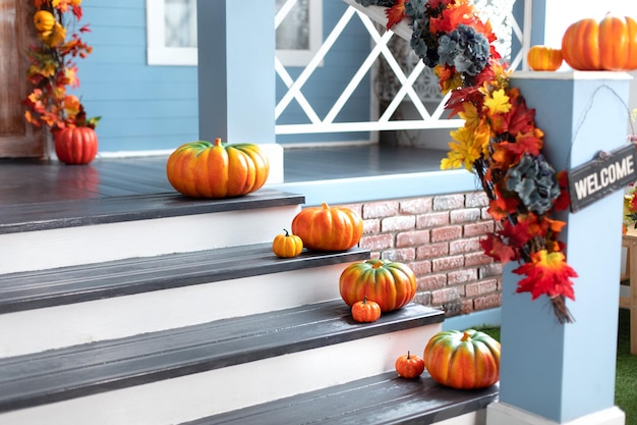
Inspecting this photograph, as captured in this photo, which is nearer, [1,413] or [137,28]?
[1,413]

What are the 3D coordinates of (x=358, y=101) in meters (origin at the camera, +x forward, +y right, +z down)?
(6.77, 0.31, -0.85)

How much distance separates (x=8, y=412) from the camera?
241 centimetres

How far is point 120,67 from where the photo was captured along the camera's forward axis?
564cm

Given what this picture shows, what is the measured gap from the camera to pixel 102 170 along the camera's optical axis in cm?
484

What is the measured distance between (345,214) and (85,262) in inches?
40.9

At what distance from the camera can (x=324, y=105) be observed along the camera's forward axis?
6.59 m

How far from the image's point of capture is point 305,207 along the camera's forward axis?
13.4 ft

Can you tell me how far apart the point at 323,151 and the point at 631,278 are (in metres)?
2.40

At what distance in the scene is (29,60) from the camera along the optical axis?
211 inches

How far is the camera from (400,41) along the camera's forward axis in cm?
652

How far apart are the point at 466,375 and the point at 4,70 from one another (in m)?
3.68

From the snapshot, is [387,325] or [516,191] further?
[387,325]

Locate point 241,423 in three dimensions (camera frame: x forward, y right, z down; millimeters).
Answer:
(2725, -238, 653)

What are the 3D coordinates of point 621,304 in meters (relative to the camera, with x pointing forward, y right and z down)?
(4.72, 1.63, 0.49)

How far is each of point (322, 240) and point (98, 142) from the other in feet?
8.44

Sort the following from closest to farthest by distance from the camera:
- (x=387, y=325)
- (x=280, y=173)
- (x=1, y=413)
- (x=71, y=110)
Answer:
(x=1, y=413), (x=387, y=325), (x=280, y=173), (x=71, y=110)

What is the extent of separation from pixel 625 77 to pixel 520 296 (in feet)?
2.39

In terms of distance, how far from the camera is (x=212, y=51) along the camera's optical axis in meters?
4.02

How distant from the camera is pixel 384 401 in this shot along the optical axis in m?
2.89

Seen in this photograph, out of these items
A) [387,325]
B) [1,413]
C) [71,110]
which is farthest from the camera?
[71,110]

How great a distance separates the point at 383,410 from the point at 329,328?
419 millimetres

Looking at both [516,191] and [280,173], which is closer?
[516,191]
